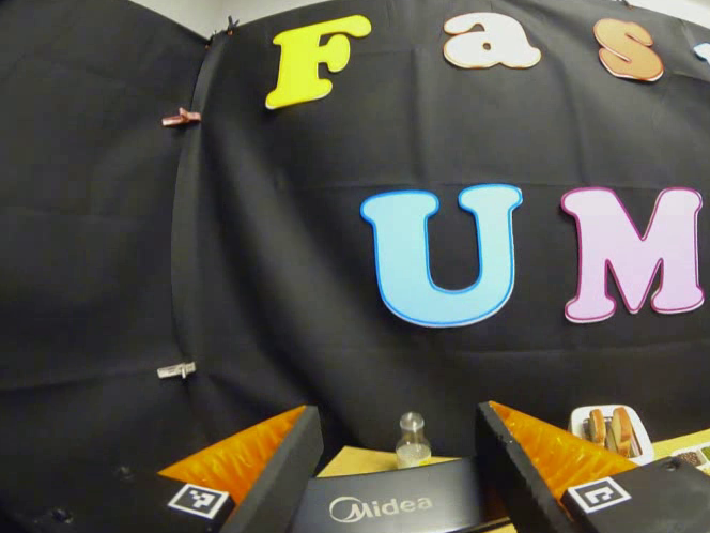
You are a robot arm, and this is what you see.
Input: Point (372,109) — depth (mm)? Write numbers in words.
Output: seven hundred fourteen millimetres
Input: If you stretched a string from point (400,222) straight to point (588,154), how long would it be (mm)? Write numbers in words.
Output: four hundred forty-four millimetres
Input: In this picture, how far from the camera is point (211,378) (mm)? Write numbers in words.
Output: seven hundred sixty-five millimetres
Input: Estimate depth: point (588,154). Report lengths in mm. Write numbers in words.
Output: five hundred fifty-seven millimetres
Input: So how far is point (286,316) from point (211,378) (mm)? Write numbers in words.
Output: two hundred eighty-eight millimetres
Input: Distance of point (286,316) from the lens (mm)? Write numbers in words.
Output: seven hundred thirty-seven millimetres
Input: Depth to point (493,450), please. Report lengths in mm. Write numbers in words.
Output: one hundred four millimetres
